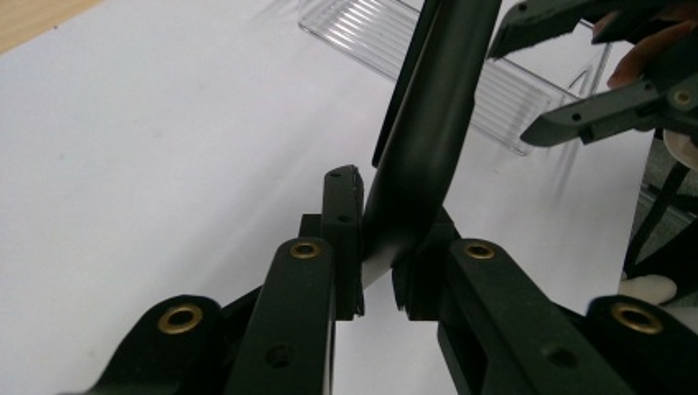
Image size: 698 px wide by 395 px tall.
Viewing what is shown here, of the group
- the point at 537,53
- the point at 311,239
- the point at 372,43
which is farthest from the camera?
the point at 537,53

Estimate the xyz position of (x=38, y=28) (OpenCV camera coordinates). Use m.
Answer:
(-0.278, -0.151, 0.318)

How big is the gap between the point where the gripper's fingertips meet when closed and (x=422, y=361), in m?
0.16

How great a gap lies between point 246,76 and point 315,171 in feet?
0.37

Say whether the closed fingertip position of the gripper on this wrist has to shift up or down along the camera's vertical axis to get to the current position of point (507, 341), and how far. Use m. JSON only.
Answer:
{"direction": "down", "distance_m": 0.019}

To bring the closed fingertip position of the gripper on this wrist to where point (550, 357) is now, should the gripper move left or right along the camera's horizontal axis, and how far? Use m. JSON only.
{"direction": "right", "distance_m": 0.019}

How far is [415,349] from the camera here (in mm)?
230

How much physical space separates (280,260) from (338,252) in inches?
0.62

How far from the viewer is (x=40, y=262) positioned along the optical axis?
0.22 metres

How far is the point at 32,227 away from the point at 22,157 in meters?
0.06

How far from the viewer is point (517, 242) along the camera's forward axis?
279mm

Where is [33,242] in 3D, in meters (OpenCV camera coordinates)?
(-0.198, 0.028, 0.222)

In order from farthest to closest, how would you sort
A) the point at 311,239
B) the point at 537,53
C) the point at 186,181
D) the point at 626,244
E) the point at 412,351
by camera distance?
the point at 537,53 > the point at 626,244 > the point at 186,181 > the point at 412,351 > the point at 311,239

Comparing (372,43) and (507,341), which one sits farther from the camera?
(372,43)

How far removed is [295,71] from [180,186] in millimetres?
145

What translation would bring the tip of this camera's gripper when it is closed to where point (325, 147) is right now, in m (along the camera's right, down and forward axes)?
(-0.029, -0.043, 0.179)

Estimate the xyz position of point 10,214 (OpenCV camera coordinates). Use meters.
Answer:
(-0.217, 0.011, 0.228)

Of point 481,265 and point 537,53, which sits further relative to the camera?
point 537,53

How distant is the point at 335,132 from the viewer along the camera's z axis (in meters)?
0.30

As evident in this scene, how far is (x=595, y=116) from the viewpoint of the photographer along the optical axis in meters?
0.13

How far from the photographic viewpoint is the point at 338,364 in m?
0.22

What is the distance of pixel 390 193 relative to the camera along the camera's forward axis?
2.91 inches

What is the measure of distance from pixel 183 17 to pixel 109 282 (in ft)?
0.81

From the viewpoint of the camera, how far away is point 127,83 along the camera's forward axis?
0.29m

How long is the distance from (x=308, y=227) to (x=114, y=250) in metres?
0.20

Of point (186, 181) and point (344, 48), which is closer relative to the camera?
point (186, 181)

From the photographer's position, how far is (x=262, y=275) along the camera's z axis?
9.30 inches
